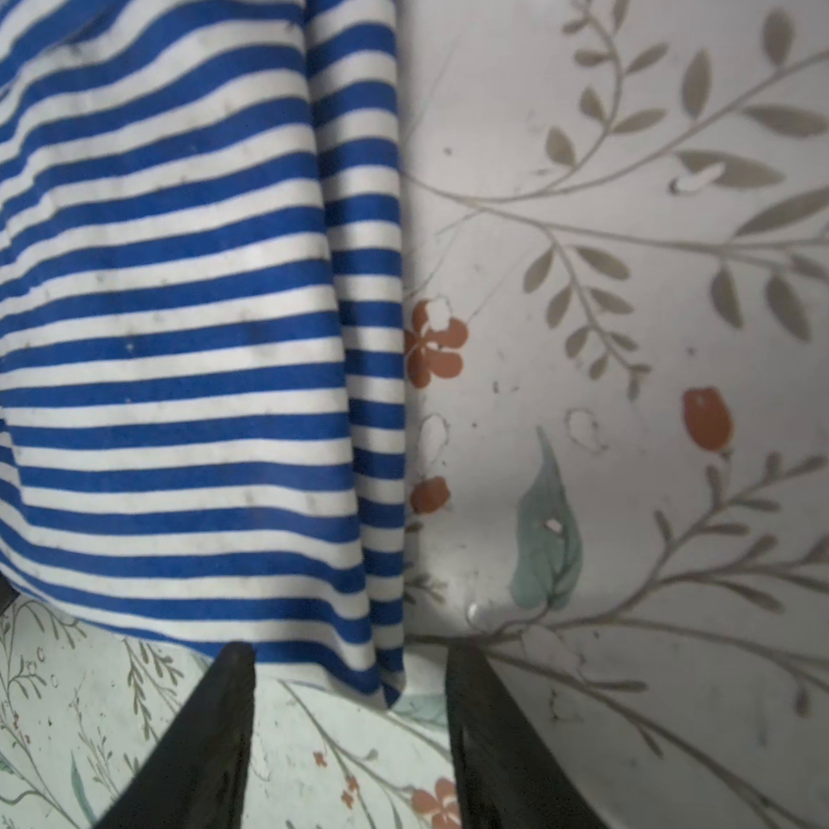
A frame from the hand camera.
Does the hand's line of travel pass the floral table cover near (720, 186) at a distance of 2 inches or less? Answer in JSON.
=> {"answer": false}
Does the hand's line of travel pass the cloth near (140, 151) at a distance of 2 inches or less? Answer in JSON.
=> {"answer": false}
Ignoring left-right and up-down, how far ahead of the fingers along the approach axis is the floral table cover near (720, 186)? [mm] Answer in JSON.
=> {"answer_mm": 15}
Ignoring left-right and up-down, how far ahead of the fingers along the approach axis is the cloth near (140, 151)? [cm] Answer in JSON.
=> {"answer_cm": 5.1}
